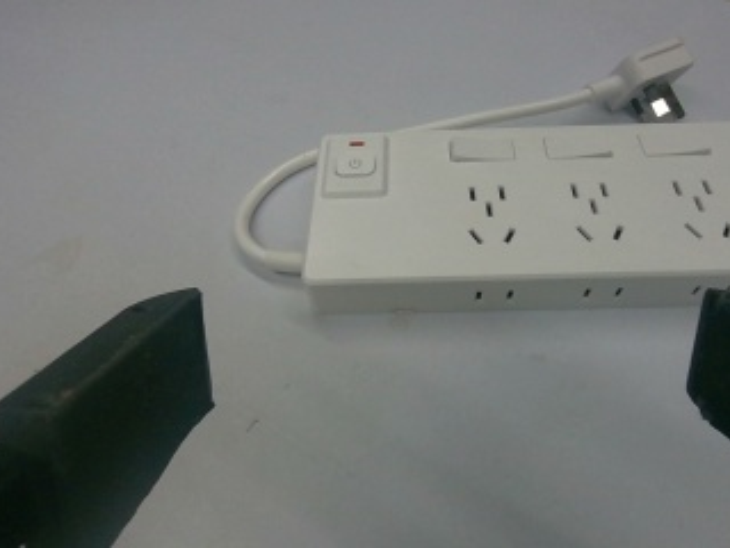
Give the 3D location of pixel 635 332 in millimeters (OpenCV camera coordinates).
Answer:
(111, 24, 196)

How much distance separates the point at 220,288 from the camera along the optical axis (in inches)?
9.05

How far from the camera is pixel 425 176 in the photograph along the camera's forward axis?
0.221 metres

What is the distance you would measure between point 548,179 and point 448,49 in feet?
0.486

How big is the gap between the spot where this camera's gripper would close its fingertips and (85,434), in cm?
7.1

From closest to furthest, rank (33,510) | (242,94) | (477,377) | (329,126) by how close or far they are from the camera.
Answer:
(33,510), (477,377), (329,126), (242,94)

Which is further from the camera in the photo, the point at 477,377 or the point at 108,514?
the point at 477,377

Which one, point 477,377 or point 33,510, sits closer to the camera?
point 33,510

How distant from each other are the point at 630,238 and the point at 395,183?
0.101 meters

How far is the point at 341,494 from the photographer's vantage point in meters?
0.175

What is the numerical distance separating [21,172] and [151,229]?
9.8 cm

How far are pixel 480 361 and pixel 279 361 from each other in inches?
3.21

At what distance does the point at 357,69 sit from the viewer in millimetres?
312

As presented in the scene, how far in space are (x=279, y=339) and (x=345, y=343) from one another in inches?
1.12

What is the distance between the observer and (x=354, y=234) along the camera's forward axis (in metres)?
0.208

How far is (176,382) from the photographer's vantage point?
0.268ft

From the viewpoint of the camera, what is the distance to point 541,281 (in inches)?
7.51

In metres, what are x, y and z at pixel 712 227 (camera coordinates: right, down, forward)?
(0.142, -0.019, 0.191)

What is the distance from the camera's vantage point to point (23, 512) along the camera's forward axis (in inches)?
2.29

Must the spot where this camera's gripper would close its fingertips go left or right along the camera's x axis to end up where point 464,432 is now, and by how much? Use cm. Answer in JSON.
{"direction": "right", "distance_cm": 2.0}

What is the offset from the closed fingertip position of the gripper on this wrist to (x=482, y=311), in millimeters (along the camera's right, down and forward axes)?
(33, 10, 97)

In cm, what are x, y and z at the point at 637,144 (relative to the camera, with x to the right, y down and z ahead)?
(12.5, -5.9, 21.8)

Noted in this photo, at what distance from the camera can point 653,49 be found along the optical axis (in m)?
0.236

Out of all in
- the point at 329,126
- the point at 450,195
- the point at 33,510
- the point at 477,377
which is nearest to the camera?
the point at 33,510

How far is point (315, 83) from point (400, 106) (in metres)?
0.058

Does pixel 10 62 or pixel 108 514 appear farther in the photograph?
pixel 10 62

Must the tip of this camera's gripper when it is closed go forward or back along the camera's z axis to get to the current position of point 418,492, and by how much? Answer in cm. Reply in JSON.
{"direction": "forward", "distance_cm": 6.1}
